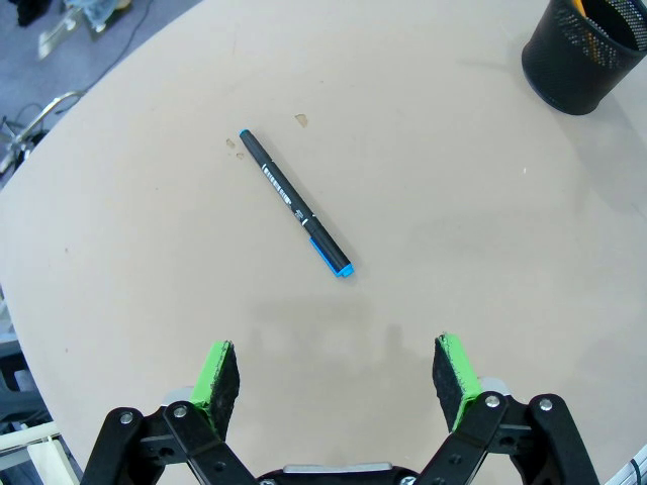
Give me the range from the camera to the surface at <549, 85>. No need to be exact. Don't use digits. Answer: Two hundred twenty-two millimetres.
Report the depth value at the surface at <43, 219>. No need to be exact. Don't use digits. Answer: Two hundred eighty-two millimetres.
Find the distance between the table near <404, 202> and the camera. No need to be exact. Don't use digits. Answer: Two hundred forty millimetres.
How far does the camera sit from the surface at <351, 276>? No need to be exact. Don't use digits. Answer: Two hundred thirty-eight millimetres.
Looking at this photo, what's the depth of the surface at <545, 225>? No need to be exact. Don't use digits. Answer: Two hundred twenty-four millimetres.
